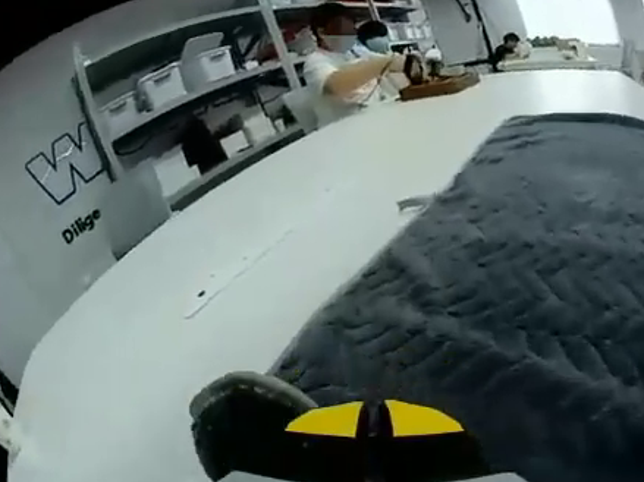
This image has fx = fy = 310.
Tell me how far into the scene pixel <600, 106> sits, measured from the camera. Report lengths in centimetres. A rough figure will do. 42 cm from the camera.
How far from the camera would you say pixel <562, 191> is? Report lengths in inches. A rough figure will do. I'd say 8 in.
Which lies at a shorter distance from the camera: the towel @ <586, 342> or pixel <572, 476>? Pixel <572, 476> is in front.
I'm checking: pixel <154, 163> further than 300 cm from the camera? no
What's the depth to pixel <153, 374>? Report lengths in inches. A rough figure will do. Estimated at 9 in.
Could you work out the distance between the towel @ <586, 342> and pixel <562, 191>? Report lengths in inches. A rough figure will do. approx 7 in
